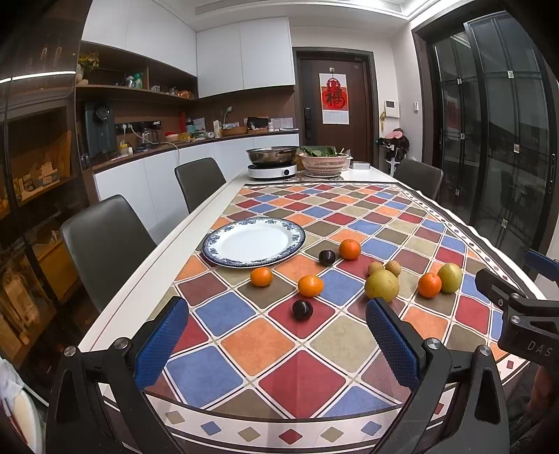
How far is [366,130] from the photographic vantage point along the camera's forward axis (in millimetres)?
2256

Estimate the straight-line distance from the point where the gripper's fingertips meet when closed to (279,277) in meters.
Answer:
0.220

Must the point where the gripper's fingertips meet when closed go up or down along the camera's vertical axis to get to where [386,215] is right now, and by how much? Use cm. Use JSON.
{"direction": "up", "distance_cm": 9.7}

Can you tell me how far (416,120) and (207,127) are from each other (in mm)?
2309

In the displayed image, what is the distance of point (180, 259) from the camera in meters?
0.419

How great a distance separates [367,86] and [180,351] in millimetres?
2908

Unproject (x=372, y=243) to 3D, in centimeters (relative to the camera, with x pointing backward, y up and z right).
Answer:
(-42.2, -1.2, 20.1)

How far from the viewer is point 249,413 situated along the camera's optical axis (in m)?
0.155

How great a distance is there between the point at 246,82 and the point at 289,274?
2112 millimetres

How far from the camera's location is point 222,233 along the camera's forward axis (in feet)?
1.618

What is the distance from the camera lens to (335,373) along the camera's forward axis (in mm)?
189

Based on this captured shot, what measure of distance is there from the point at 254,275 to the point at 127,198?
959 millimetres

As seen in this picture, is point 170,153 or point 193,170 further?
point 170,153

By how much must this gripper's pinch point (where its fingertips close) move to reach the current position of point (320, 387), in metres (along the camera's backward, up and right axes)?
(-0.046, -0.117, 0.044)

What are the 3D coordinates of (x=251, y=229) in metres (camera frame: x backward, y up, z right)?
(-0.516, 0.020, -0.061)

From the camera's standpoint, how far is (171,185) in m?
1.284

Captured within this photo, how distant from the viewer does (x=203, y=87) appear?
1.737 metres

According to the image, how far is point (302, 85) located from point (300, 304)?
263.9 cm

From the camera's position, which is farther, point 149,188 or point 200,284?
point 149,188

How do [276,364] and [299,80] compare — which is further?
[299,80]

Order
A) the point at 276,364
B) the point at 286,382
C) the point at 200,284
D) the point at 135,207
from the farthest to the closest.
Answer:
the point at 135,207, the point at 200,284, the point at 276,364, the point at 286,382

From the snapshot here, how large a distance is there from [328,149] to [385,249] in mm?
836

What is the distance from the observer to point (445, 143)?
1.405 meters

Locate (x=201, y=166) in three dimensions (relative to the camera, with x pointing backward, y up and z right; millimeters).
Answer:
(-1078, 390, -415)

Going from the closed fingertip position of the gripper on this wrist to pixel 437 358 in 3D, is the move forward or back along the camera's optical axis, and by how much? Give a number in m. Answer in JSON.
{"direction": "back", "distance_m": 0.080}

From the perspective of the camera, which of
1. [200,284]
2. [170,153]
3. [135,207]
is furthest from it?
[170,153]

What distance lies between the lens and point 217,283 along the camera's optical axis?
13.54 inches
